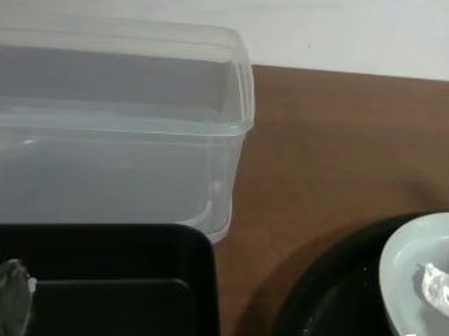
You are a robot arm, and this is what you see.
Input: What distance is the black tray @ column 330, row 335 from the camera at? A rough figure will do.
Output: ~274 millimetres
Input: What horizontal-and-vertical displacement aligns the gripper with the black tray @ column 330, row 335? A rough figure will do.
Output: right 48 millimetres, down 165 millimetres
